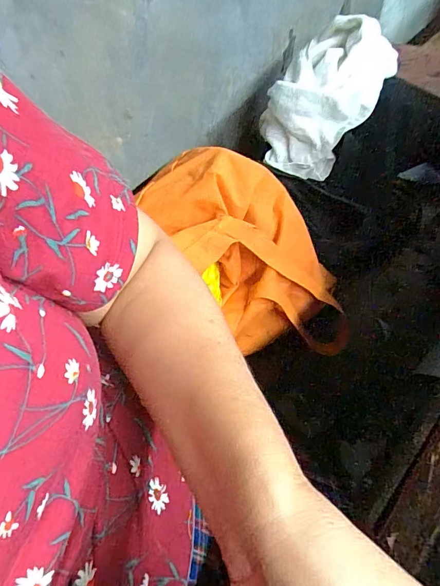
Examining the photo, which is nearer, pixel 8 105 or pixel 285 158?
pixel 8 105

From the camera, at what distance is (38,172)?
17.9 cm

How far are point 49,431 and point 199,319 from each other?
10.3cm

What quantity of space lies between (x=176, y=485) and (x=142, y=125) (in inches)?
17.89

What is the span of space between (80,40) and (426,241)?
52.5 centimetres

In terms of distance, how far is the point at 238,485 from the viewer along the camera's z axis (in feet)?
0.545

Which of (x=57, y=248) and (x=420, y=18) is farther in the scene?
(x=420, y=18)

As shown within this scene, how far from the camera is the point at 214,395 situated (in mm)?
201

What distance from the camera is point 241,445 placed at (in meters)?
0.178

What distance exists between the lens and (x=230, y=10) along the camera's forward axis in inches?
23.73

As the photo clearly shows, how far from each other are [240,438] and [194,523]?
0.157 meters

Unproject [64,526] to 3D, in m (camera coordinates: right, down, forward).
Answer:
(-0.083, 0.125, 0.211)

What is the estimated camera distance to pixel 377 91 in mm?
548

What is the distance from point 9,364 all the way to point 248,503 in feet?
0.376

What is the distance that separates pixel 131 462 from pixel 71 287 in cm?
13.4

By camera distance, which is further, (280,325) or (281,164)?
(281,164)

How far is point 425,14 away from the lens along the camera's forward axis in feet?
3.318

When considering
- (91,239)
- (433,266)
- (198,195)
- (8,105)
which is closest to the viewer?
(8,105)

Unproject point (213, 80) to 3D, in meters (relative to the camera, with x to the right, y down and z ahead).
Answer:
(-0.010, -0.317, 0.588)

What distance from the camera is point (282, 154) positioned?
59.5 centimetres

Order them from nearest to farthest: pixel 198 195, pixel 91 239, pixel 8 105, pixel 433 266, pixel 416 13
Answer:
1. pixel 8 105
2. pixel 91 239
3. pixel 198 195
4. pixel 433 266
5. pixel 416 13

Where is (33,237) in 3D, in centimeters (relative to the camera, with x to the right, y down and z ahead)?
(-8.6, -2.6, 18.2)

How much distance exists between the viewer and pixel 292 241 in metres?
0.469
